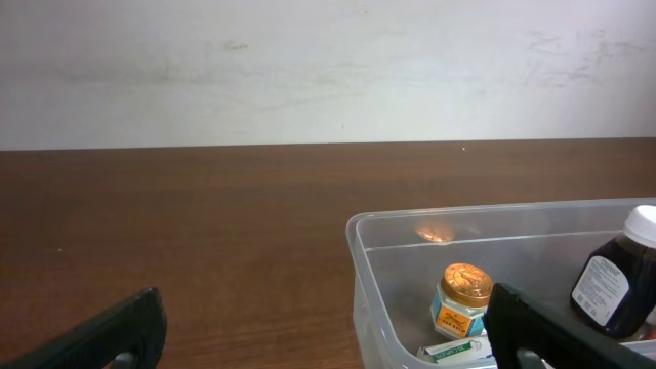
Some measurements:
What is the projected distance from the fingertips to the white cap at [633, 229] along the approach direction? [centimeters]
about 14.1 centimeters
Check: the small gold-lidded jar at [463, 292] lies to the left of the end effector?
no
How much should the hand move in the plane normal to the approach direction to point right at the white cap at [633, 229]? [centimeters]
right 23.3 centimeters, down 6.8 centimeters
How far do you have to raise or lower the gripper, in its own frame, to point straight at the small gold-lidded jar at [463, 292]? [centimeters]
down 11.4 centimeters
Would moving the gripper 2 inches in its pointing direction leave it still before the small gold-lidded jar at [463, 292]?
yes
